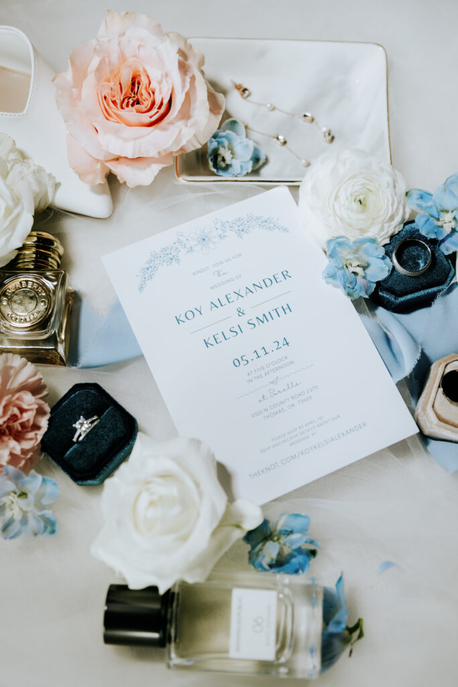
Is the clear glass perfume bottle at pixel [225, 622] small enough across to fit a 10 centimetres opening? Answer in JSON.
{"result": true}
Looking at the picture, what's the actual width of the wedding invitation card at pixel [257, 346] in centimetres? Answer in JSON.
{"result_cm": 12.9}
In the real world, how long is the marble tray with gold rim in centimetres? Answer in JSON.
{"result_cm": 15.2}
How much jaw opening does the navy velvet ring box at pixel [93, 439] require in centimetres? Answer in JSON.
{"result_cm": 5.5}
